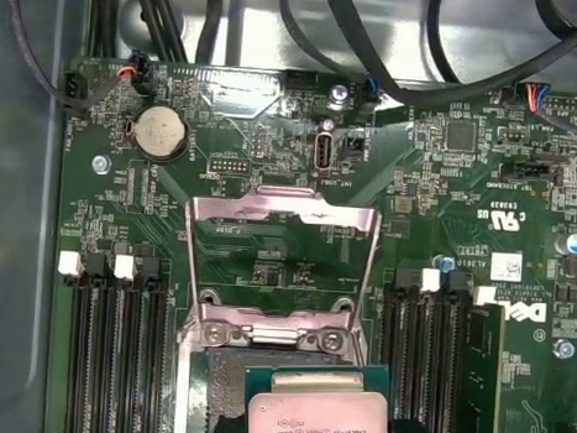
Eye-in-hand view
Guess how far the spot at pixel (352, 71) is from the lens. Its depth is about 22.0cm.
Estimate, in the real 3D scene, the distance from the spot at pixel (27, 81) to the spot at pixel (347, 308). Roughly 14.8cm in a straight line.
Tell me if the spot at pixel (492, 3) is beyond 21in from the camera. No
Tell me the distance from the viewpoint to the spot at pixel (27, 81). I'd say 17.7cm.
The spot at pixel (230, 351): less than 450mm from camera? Yes
